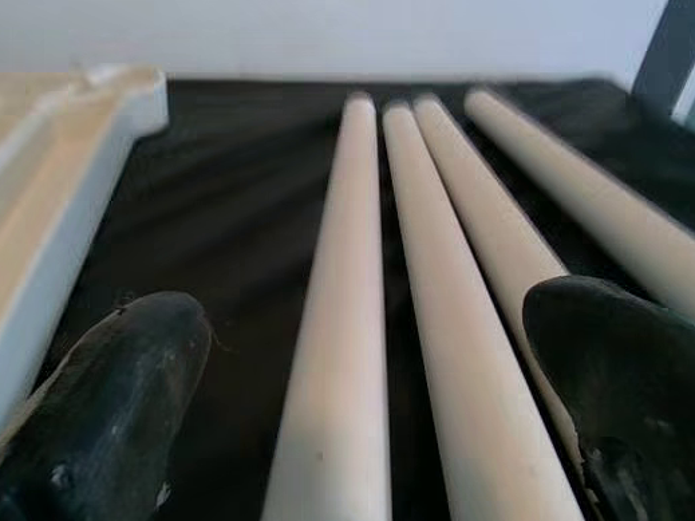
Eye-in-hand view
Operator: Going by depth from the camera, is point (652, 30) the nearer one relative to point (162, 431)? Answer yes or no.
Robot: no
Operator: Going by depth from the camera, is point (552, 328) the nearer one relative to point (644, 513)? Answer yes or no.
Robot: no
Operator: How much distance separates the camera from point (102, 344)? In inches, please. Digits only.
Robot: 2.7
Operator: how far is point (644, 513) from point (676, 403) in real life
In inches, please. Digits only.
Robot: 0.6
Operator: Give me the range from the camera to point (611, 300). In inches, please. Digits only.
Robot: 3.2
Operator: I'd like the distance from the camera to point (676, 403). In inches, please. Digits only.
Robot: 2.6
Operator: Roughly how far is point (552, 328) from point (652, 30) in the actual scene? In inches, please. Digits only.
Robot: 26.0
